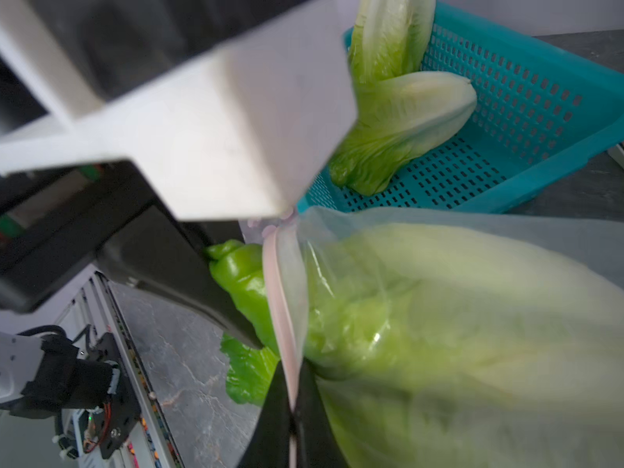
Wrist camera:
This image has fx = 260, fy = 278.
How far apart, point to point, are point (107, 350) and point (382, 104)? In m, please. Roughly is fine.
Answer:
0.58 m
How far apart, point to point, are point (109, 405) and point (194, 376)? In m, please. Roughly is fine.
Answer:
0.16 m
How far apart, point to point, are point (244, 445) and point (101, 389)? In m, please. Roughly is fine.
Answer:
0.27 m
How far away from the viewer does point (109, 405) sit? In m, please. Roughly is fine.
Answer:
0.39 m
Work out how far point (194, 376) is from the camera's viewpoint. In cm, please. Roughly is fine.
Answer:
37 cm
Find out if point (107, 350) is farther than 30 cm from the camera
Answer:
yes
